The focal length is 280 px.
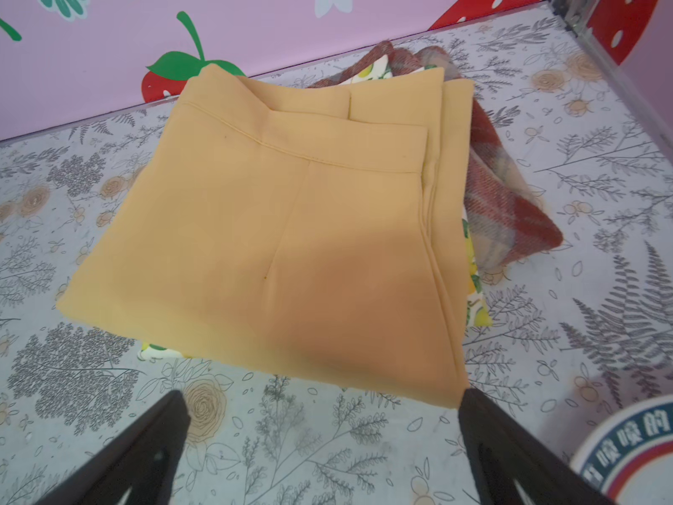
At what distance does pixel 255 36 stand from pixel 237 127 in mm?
209

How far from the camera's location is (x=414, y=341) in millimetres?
149

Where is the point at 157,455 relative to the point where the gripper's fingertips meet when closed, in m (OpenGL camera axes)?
(-0.045, -0.005, 0.016)

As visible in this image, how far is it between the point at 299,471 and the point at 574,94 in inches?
14.55

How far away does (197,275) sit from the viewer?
166mm

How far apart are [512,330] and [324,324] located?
0.134m

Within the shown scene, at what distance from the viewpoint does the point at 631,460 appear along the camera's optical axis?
0.158m

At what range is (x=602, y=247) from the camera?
0.211 metres

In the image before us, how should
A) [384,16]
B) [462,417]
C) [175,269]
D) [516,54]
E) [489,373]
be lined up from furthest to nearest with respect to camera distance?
[384,16] > [516,54] > [489,373] > [175,269] > [462,417]

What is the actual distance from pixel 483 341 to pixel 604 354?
69mm

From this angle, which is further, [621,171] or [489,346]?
[621,171]

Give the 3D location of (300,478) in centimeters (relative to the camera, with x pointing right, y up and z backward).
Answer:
(-2.3, -13.4, -18.2)

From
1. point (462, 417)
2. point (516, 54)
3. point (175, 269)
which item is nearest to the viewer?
point (462, 417)

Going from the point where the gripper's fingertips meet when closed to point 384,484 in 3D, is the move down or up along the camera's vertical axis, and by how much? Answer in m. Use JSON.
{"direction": "down", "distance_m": 0.082}

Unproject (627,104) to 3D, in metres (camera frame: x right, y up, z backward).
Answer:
(0.252, 0.120, -0.255)

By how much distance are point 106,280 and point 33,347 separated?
0.171 metres

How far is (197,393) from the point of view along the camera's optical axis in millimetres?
210

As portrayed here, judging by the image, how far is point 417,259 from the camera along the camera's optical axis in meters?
0.165

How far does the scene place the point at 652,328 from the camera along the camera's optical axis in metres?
0.189

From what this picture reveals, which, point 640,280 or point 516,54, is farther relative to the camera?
point 516,54

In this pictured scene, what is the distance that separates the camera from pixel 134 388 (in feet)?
0.713

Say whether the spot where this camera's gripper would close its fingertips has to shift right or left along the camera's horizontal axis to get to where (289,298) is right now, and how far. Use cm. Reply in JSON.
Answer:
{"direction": "left", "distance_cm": 2.1}

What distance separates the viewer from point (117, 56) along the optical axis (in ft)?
1.094

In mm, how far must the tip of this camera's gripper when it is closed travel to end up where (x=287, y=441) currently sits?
121

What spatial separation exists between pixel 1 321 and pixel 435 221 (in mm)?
402

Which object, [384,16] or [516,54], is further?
[384,16]

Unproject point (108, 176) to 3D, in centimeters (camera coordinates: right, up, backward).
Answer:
(-26.6, 8.4, -31.6)
